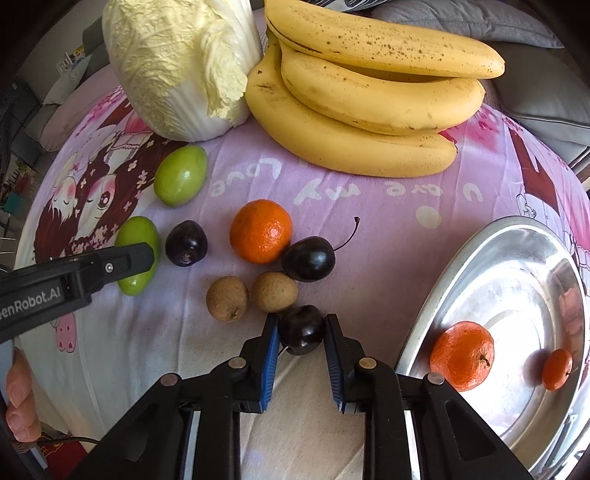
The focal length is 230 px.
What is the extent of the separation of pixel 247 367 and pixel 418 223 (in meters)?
0.13

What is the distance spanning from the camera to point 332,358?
88mm

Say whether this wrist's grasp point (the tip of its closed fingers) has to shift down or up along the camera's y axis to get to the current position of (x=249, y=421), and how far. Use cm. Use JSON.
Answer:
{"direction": "down", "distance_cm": 5.9}

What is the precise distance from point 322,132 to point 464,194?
0.12 m

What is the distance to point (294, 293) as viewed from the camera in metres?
0.12

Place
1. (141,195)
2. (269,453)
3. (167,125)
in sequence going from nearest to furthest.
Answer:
(269,453) < (167,125) < (141,195)

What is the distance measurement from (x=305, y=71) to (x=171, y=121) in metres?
0.10

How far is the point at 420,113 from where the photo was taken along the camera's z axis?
0.10 metres

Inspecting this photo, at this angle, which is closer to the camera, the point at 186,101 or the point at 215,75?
the point at 215,75

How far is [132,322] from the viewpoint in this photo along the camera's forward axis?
0.13m

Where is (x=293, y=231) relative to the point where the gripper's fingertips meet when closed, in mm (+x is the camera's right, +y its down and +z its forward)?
(-4, -54, 7)

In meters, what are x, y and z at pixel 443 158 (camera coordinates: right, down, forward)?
(0.106, -0.074, 0.129)

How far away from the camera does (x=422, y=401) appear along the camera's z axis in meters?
0.06

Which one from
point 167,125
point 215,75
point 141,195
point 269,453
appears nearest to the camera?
point 215,75

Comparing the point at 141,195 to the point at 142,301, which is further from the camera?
the point at 141,195

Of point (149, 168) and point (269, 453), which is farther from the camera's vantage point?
point (149, 168)

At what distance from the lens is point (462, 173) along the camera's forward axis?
0.14 metres

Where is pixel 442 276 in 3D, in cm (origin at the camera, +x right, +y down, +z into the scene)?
(6.8, 0.8, 9.1)

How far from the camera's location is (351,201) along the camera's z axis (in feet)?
0.46

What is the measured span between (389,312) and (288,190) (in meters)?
0.10

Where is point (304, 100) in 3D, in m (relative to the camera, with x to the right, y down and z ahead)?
(0.003, -0.096, 0.112)

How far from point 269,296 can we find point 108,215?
18.7 centimetres

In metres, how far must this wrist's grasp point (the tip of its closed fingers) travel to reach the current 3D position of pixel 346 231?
0.06

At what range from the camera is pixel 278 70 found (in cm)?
11.1

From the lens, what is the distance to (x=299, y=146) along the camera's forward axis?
0.443 feet

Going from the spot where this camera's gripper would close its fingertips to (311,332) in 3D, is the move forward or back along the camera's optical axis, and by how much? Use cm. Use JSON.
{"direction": "back", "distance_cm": 2.5}

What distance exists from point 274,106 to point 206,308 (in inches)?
5.31
